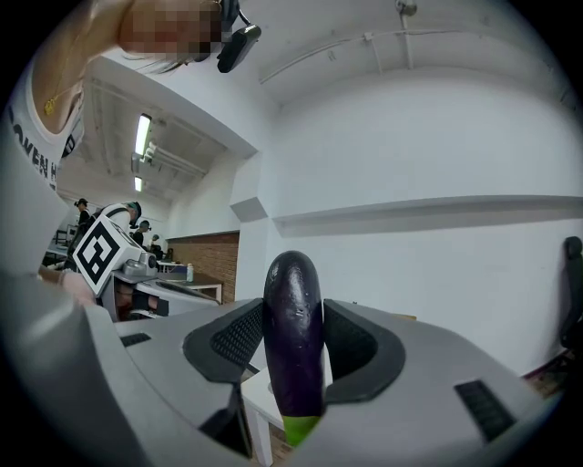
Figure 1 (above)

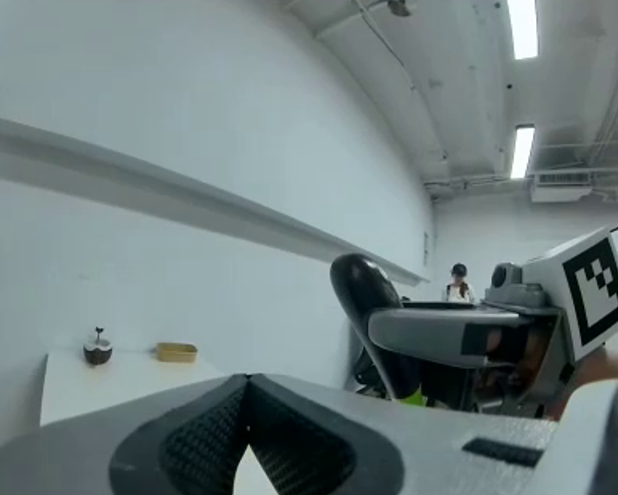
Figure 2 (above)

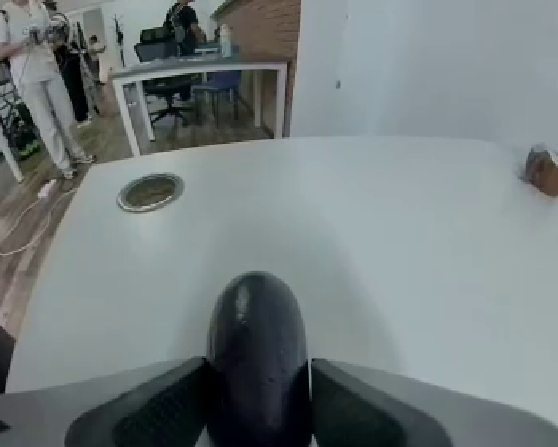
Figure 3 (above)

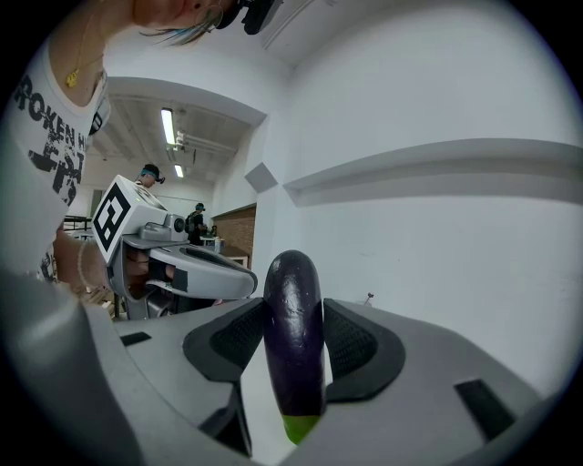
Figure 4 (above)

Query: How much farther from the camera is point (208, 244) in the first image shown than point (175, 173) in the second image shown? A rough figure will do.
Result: 1.4 m.
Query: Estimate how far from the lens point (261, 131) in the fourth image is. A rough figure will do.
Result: 1.1 m.
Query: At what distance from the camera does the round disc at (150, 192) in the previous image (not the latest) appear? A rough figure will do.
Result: 0.2 m.
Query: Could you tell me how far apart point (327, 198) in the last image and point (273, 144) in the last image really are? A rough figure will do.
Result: 0.6 m.
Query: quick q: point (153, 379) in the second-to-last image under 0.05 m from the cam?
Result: Nope.
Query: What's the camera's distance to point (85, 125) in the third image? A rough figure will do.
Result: 3.0 m.
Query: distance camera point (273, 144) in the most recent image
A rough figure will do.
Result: 1.0 m.
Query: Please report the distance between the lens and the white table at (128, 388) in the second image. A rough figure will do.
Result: 0.5 m.
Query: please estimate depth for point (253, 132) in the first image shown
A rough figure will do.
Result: 1.2 m.
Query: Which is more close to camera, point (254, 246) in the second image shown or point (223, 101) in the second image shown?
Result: Point (223, 101) in the second image shown.
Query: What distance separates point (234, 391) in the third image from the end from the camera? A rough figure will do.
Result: 0.1 m.
